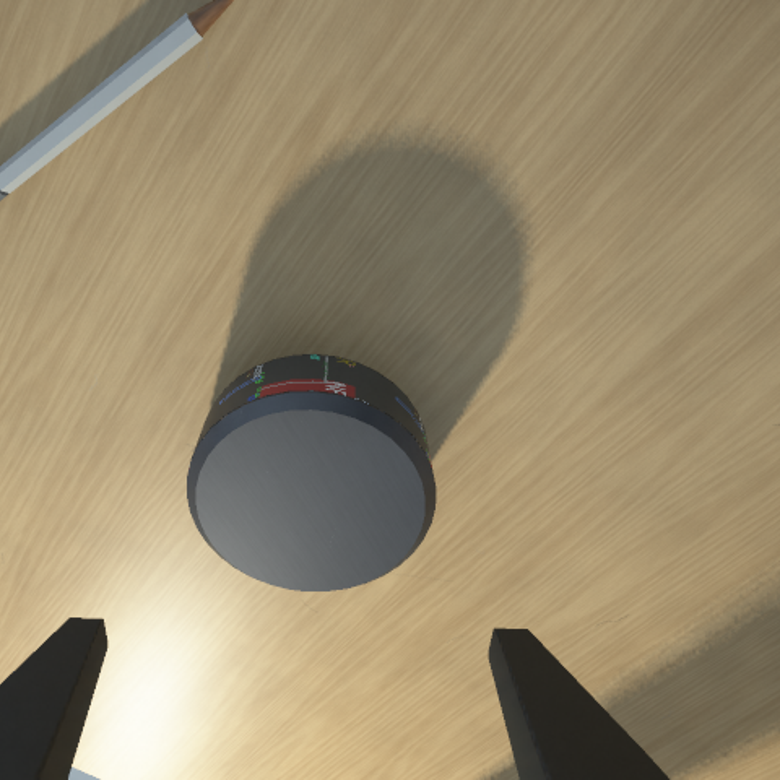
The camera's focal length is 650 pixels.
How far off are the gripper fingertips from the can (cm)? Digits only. 8.4
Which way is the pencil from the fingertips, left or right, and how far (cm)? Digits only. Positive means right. -6.0
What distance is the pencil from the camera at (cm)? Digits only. 18.8
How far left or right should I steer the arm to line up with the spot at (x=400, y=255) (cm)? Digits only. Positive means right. 3.1
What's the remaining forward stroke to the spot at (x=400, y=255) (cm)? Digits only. 11.5
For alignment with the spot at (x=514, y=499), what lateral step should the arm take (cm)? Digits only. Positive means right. 8.2
